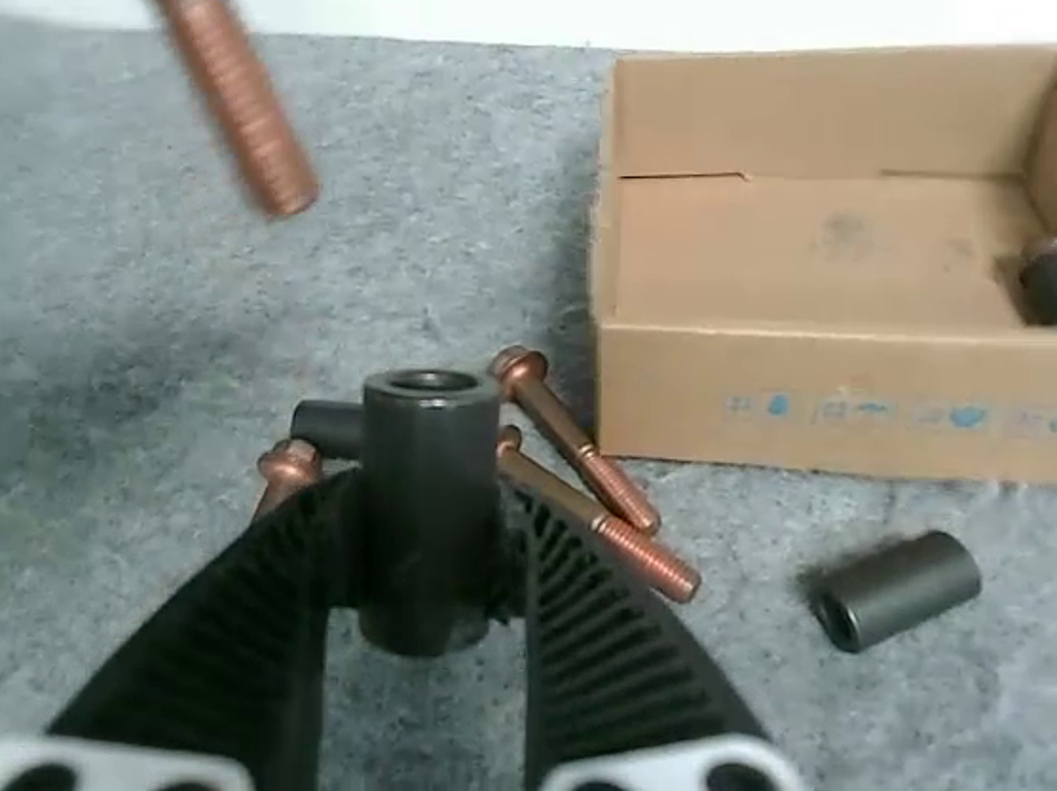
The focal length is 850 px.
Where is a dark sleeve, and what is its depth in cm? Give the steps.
Position in the image: (319, 429)
Edge pixels: (326, 401), (326, 456)
Size in the image = 456 - 401 = 55 px
Actual size ≈ 1.7 cm
Depth = focal length * actual size / size in the image = 850 * 1.7 / 55 = 26.3 cm
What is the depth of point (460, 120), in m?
0.422
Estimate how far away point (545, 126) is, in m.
0.406
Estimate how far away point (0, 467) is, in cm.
28.7
